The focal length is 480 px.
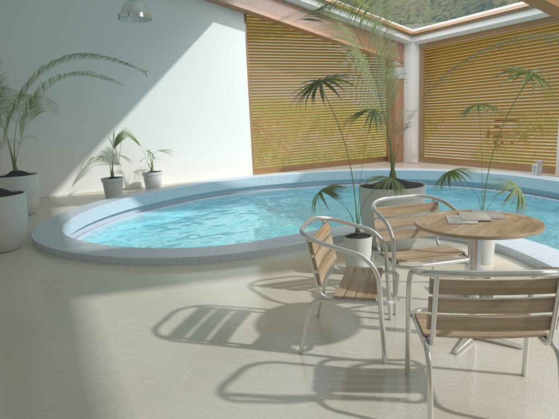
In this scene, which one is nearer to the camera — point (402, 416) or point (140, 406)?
point (402, 416)

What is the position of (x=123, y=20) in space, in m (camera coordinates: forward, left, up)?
(7.45, 2.40, 2.91)

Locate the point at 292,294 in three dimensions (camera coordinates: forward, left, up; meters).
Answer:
(3.79, -0.10, -0.67)

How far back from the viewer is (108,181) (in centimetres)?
902

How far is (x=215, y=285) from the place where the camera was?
13.4ft

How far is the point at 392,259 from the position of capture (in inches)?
129

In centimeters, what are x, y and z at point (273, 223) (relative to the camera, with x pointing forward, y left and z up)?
(752, 10, -22)

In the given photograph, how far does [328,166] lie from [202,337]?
32.3 feet

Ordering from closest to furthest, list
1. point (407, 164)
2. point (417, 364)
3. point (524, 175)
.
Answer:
point (417, 364)
point (524, 175)
point (407, 164)

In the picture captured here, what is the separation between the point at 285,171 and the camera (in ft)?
39.6

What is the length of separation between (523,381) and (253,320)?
1670 mm

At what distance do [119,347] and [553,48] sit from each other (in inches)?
390

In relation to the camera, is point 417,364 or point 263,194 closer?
point 417,364

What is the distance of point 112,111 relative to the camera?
9.89 metres

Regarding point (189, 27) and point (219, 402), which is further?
point (189, 27)

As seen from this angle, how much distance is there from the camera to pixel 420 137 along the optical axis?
1272 centimetres

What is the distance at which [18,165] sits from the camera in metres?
9.27

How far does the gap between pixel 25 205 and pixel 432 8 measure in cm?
1546

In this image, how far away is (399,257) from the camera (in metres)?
3.40

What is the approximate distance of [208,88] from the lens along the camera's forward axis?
10.7 meters

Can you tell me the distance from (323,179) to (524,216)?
326 inches

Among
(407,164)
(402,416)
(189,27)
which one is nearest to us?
(402,416)

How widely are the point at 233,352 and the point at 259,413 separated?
0.64 metres
